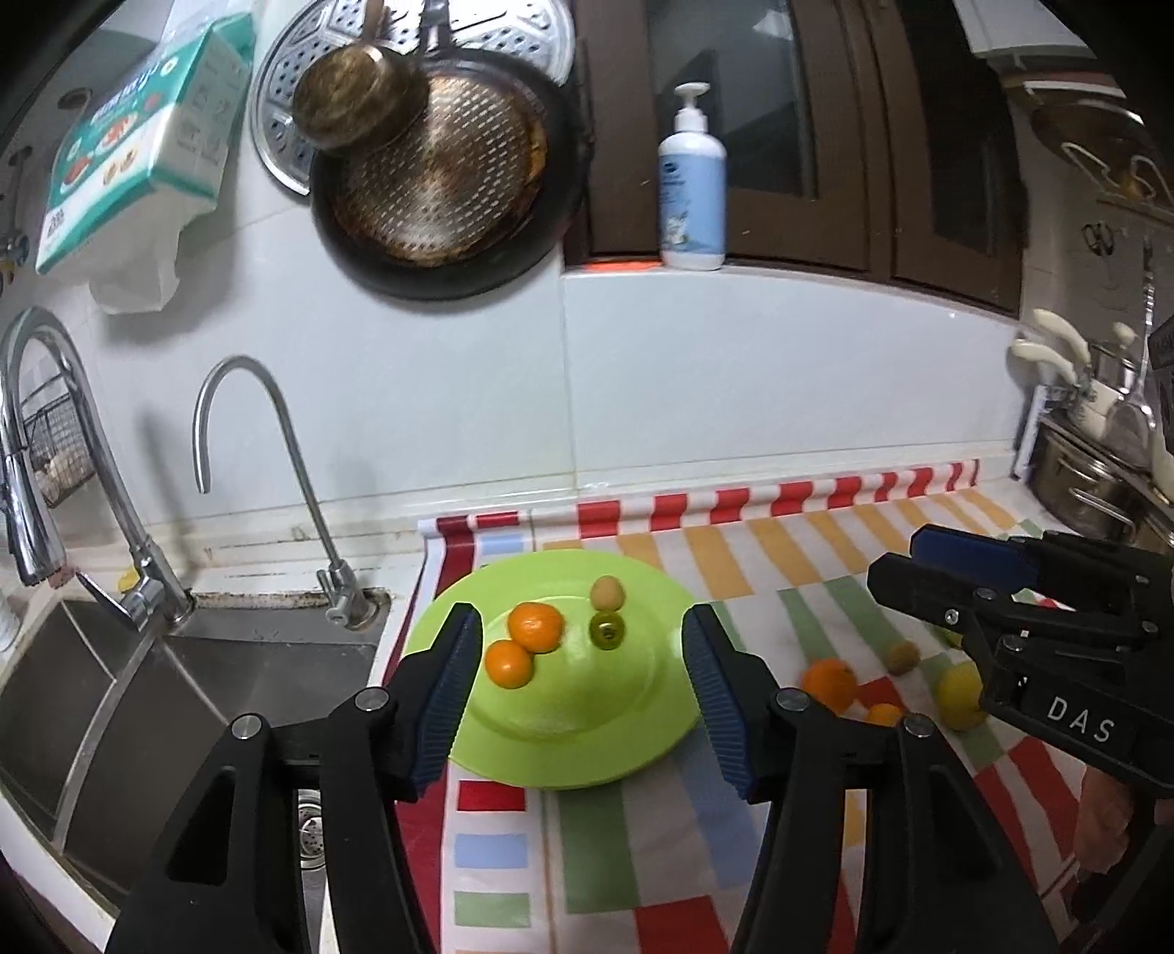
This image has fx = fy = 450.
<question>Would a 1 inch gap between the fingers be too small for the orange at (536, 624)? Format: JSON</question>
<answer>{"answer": true}</answer>
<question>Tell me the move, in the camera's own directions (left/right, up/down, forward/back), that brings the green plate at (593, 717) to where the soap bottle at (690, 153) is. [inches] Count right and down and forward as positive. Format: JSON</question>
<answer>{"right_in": 3.4, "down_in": -17.1, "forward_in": 1.2}</answer>
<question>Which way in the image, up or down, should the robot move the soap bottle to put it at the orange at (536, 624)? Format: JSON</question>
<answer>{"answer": "down"}</answer>
